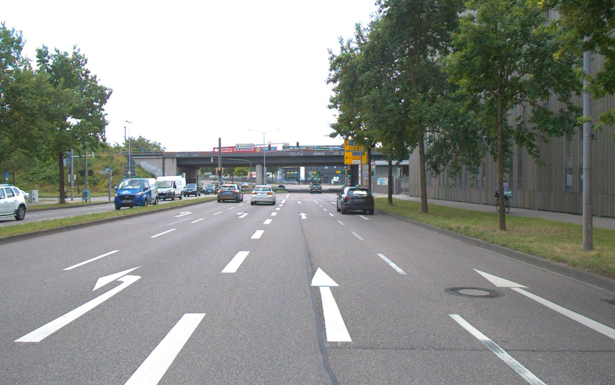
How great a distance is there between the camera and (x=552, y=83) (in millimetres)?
17951

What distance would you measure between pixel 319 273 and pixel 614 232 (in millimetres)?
10393

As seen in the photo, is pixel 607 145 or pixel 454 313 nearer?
pixel 454 313

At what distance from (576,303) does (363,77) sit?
18.7 meters

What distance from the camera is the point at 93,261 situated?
34.7 ft

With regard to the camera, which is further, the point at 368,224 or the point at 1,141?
the point at 1,141

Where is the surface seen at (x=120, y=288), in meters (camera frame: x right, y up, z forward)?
(-2.76, -1.34, 7.97)

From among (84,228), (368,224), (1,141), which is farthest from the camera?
(1,141)

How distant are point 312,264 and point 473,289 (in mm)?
3351

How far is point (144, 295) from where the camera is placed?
7.44 meters

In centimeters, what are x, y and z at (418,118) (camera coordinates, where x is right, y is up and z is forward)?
(545, 345, 2639)

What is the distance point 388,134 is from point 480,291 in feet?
68.1

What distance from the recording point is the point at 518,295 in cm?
780

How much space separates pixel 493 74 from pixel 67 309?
14.0 meters

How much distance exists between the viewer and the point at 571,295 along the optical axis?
25.6 ft

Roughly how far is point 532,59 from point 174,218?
1556cm

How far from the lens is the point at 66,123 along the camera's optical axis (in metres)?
43.6

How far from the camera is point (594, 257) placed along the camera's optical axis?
33.7 ft

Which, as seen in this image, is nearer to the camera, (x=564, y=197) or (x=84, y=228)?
(x=84, y=228)

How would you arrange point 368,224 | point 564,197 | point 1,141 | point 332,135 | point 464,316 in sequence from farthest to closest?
point 332,135 → point 1,141 → point 564,197 → point 368,224 → point 464,316

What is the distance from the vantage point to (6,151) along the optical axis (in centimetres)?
3471

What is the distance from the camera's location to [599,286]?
8580 mm

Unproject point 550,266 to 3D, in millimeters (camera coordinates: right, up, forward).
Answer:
(4686, -1359, 10405)
